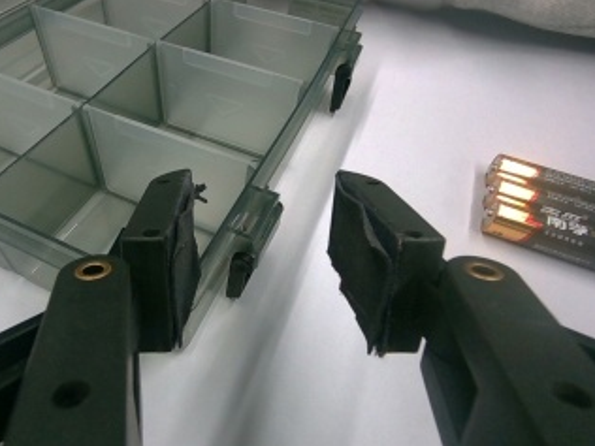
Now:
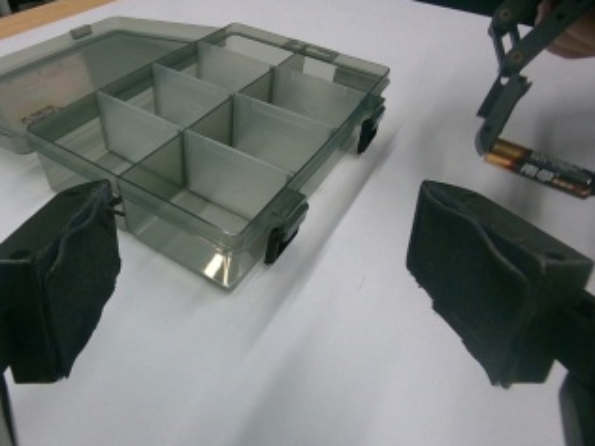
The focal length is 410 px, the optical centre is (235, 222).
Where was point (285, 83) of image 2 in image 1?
[226, 22]
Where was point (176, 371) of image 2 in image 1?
out of view
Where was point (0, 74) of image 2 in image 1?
out of view
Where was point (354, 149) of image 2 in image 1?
[327, 106]
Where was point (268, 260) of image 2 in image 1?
[231, 294]
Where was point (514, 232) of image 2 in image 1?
on the gripper
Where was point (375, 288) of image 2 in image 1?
hidden
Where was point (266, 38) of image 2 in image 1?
out of view
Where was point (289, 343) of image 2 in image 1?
[277, 420]
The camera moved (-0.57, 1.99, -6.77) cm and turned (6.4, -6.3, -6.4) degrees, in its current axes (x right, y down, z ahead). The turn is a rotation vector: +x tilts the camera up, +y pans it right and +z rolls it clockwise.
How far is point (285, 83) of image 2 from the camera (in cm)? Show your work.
Same point in image 1: (226, 22)
Lens distortion: small
With the camera's turn undone = (226, 22) rotated by (-6.4, 6.3, 6.4) degrees = (290, 78)
Disparity in x = 290 - 285 = 5 px, too small to triangulate
Depth by eye: about 27.4 cm
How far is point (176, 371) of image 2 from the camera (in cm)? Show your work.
Same point in image 1: out of view, so can't triangulate
Depth by eye: about 16.6 cm
